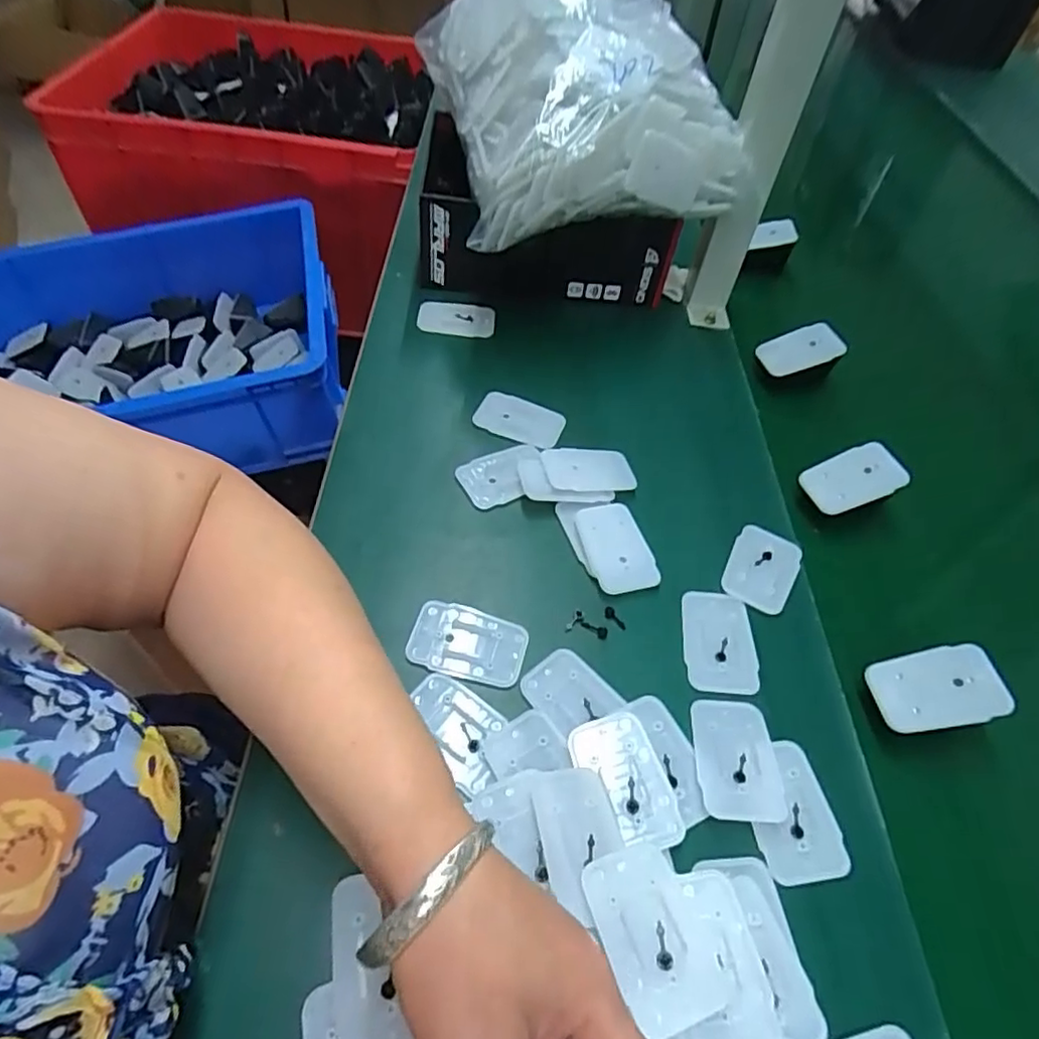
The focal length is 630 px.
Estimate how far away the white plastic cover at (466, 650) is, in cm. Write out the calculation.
Edge pixels: (412, 629), (524, 659)
Actual span ~ 7.1 cm
Span in the image = sqrt((524 - 412)**2 + (659 - 629)**2) = 116 px
Depth = focal length * actual span / span in the image = 630 * 7.1 / 116 = 38.6 cm
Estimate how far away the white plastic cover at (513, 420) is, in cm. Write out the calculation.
Edge pixels: (479, 405), (560, 436)
Actual span ~ 7.0 cm
Span in the image = sqrt((560 - 479)**2 + (436 - 405)**2) = 87 px
Depth = focal length * actual span / span in the image = 630 * 7.0 / 87 = 50.7 cm
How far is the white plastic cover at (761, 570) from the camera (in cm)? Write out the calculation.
Edge pixels: (779, 535), (747, 606)
Actual span ~ 5.4 cm
Span in the image = sqrt((779 - 747)**2 + (606 - 535)**2) = 78 px
Depth = focal length * actual span / span in the image = 630 * 5.4 / 78 = 43.6 cm
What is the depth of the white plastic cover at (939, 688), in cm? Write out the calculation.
Edge pixels: (876, 706), (999, 675)
Actual span ~ 7.6 cm
Span in the image = sqrt((999 - 876)**2 + (706 - 675)**2) = 127 px
Depth = focal length * actual span / span in the image = 630 * 7.6 / 127 = 37.7 cm
